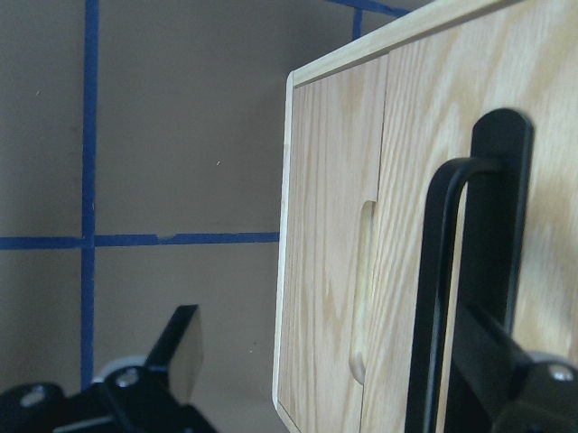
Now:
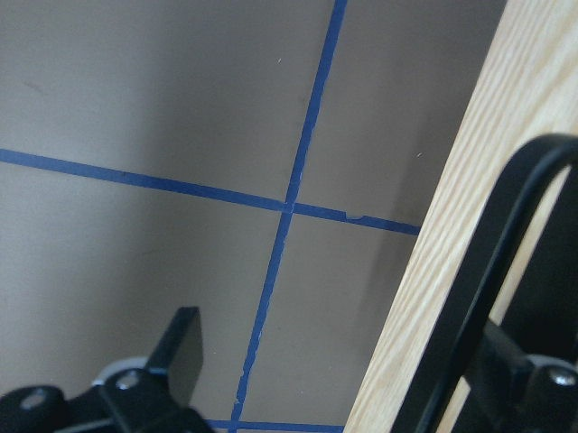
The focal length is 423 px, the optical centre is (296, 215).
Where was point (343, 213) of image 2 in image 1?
[153, 236]
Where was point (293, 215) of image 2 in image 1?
[96, 248]
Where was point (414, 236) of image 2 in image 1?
[239, 244]
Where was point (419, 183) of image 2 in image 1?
[226, 191]
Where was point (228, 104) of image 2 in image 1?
out of view
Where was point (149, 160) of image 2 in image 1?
out of view
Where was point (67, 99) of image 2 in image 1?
out of view
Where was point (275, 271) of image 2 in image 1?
[91, 314]
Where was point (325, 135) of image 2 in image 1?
[110, 160]
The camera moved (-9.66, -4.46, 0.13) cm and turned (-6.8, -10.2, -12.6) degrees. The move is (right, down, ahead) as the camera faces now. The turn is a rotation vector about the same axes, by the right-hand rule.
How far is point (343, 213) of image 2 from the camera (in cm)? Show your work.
Same point in image 1: (153, 236)
Lens distortion: small
Corrected for the turn = (153, 236) rotated by (6.8, 10.2, 12.6) degrees = (236, 164)
Disparity in x = 236 - 343 = -107 px
Pixels from centre = 236 - 296 = -60 px
Depth = (focal length * move right - pixels from centre * move ahead) / disparity = (423 * (-9.66) - (-60) * 0.13) / (-107) = (-4086.18 - (-7.8)) / (-107) = -4078.38 / (-107) = 38.1 cm
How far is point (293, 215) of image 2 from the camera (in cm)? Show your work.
Same point in image 1: (96, 248)
Lens distortion: small
Corrected for the turn = (96, 248) rotated by (6.8, 10.2, 12.6) degrees = (184, 164)
Disparity in x = 184 - 293 = -109 px
Pixels from centre = 184 - 296 = -112 px
Depth = (focal length * move right - pixels from centre * move ahead) / disparity = (423 * (-9.66) - (-112) * 0.13) / (-109) = (-4086.18 - (-14.56)) / (-109) = -4071.62 / (-109) = 37.4 cm
